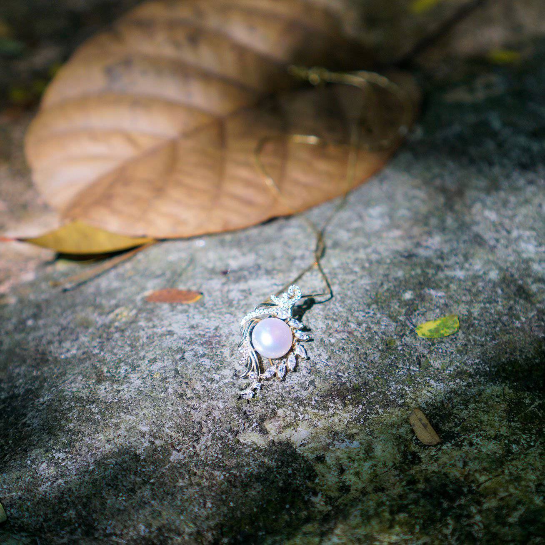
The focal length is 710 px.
I'm about to grab the pendant setting. How wide is it? Answer: About 0.019 meters, judging by the image.
Width across the pearl pendant, please. Answer: Probably around 0.011 meters.
Which one's further back, the pendant setting or the yellow leaf fragment at (86, 239)? Answer: That would be the yellow leaf fragment.
How far does the green leaf fragment at (439, 327) sit from the pendant setting at (271, 340)? Answer: Looks like 0.044 meters.
What size is the green leaf fragment at (439, 327) along its longest edge? Answer: It's 0.012 meters long.
